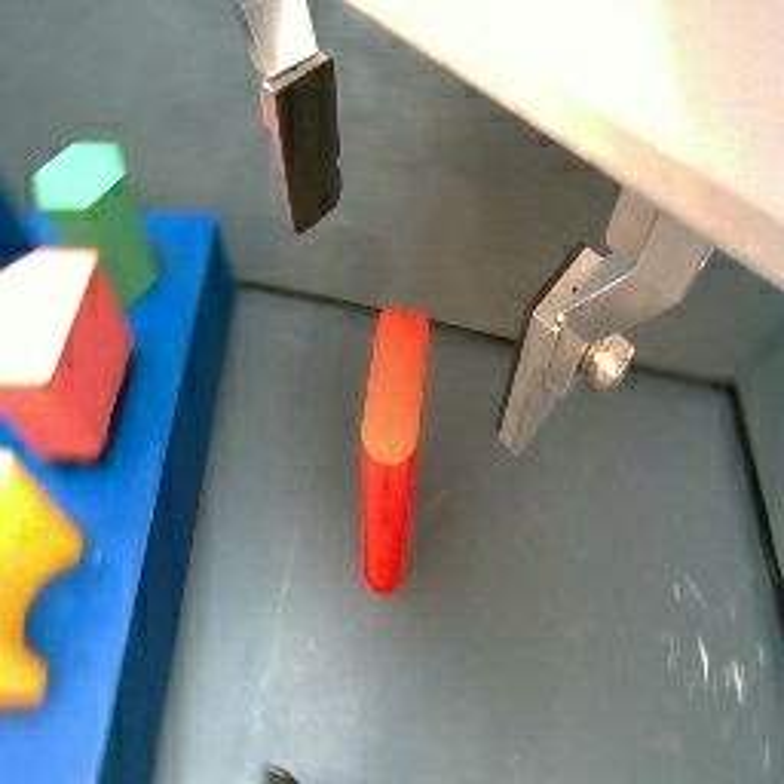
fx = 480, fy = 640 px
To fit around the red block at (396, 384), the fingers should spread 18 millimetres.
